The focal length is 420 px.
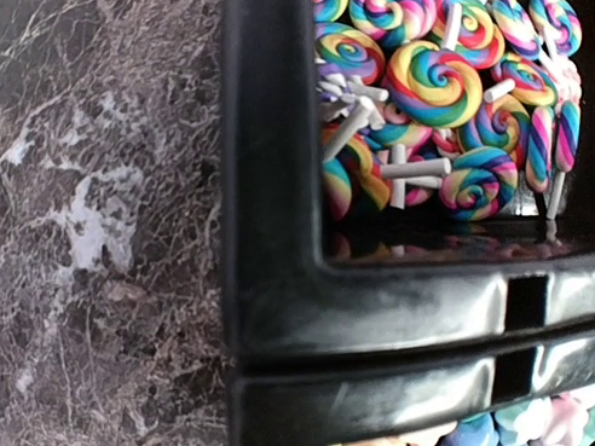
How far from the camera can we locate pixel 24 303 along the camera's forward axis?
106 millimetres

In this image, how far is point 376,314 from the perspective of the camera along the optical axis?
0.050 m

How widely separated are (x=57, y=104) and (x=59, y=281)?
5.3cm

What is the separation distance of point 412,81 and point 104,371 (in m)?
0.123

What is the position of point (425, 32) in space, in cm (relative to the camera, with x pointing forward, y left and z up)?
(10.7, -3.7, 5.4)

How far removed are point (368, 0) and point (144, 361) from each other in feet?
0.406

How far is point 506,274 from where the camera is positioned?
0.052 m

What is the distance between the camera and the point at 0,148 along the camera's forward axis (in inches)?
4.06

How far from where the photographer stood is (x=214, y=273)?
0.382 ft

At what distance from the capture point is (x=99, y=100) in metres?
0.108

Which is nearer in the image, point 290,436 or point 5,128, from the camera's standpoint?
point 290,436

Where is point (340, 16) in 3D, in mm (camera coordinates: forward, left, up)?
(108, -13, 58)

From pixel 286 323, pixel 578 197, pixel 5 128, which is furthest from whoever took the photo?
pixel 578 197

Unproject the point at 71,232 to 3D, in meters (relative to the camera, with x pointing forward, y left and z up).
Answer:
(0.109, 0.065, -0.003)

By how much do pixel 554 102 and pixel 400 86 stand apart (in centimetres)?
5.6

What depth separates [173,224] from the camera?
0.114 m

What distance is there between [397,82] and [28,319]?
0.128m

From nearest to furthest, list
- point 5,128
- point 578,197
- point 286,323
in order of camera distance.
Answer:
point 286,323 < point 5,128 < point 578,197

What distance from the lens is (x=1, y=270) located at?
4.12 inches

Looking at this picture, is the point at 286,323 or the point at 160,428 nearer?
the point at 286,323

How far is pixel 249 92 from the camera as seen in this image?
5.0 cm

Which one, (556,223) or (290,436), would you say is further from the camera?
(556,223)

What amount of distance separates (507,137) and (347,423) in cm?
9.9
